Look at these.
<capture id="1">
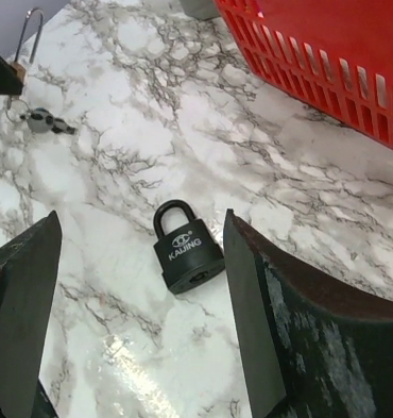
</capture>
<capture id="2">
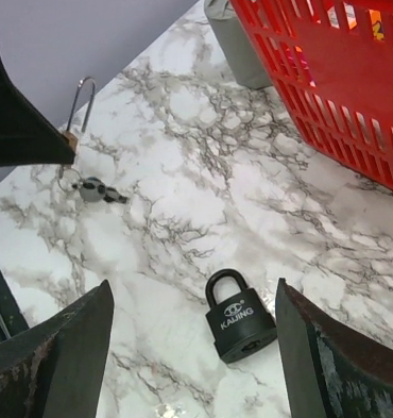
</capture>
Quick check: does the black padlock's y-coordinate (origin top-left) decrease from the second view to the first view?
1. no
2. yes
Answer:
2
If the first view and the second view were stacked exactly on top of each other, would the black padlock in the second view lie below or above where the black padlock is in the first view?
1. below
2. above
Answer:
1
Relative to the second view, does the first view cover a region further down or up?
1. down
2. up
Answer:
1
